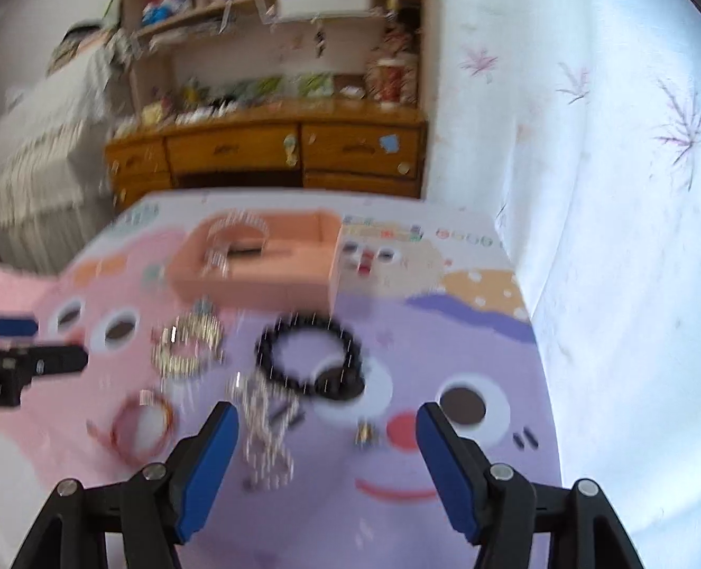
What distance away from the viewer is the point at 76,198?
979mm

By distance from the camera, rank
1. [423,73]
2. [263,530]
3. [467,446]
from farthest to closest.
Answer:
[423,73] → [263,530] → [467,446]

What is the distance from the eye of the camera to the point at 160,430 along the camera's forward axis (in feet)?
0.68

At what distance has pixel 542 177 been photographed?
0.30m

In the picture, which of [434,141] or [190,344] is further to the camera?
[434,141]

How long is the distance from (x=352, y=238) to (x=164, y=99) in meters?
1.39

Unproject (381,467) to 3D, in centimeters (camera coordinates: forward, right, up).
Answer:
(19.8, 2.3, -12.5)

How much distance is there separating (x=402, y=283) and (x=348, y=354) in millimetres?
120

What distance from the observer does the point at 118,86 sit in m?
0.96

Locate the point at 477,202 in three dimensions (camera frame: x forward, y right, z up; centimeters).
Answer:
(53.3, 22.4, 14.9)

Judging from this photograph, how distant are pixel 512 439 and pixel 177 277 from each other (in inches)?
13.18

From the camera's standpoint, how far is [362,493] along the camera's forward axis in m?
0.18

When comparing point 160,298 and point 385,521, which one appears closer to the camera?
point 385,521

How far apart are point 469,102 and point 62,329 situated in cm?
68.2

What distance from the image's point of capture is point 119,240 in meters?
0.44

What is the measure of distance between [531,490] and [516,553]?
23 mm

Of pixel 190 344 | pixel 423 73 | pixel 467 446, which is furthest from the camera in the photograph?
pixel 423 73

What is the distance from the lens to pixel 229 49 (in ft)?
3.70

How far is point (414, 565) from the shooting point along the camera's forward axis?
5.61 inches

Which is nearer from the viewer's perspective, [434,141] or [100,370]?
[100,370]

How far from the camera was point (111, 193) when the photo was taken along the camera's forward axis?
1.12 m

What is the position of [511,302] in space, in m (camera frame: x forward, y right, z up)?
(0.335, 0.183, -0.016)

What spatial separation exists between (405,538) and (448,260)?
31.3 cm
